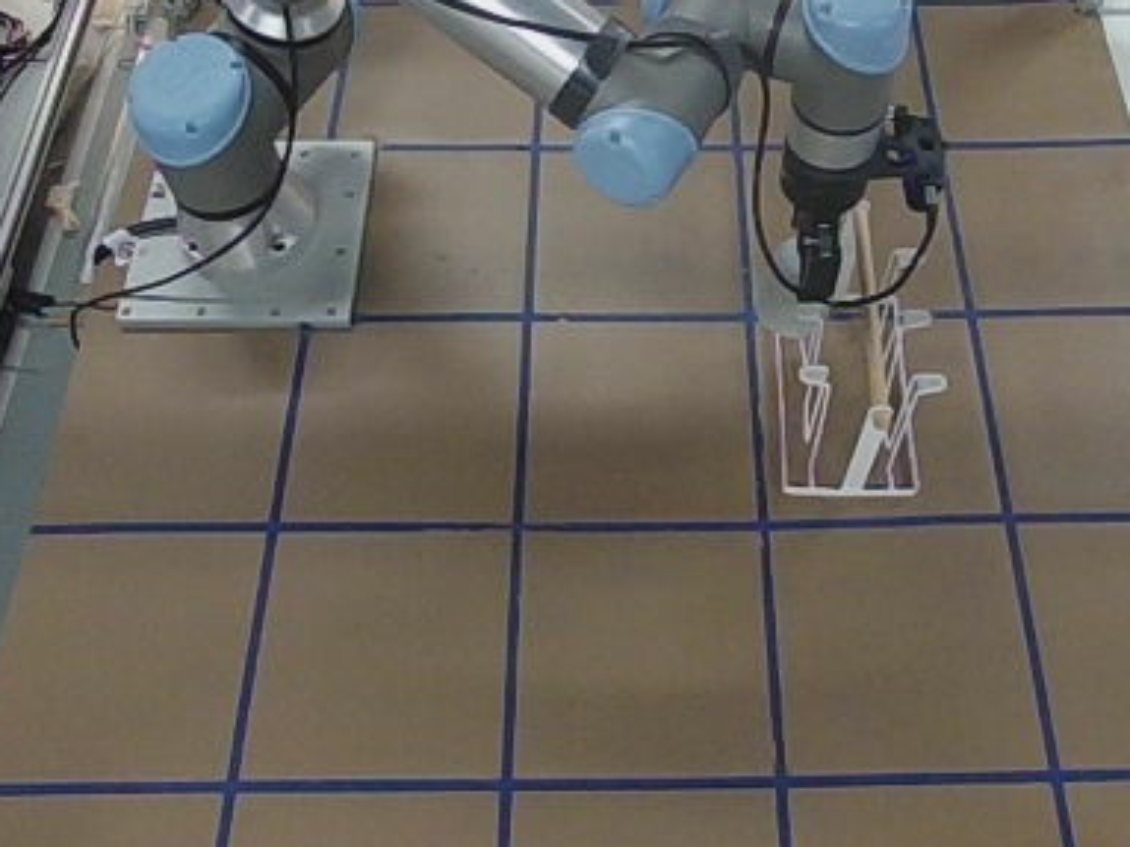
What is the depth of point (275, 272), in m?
1.190
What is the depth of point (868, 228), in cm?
101.7
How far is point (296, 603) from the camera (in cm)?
102.9
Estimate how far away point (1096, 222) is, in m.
1.237
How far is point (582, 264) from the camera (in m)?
1.220
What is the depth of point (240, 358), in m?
1.160
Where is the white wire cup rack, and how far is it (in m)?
(845, 396), 1.131 m
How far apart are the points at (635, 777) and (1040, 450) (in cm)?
51.3
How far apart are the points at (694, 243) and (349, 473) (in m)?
0.452
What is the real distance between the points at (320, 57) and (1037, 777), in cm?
95.9
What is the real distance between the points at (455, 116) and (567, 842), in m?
0.828
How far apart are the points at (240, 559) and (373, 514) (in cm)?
13.1
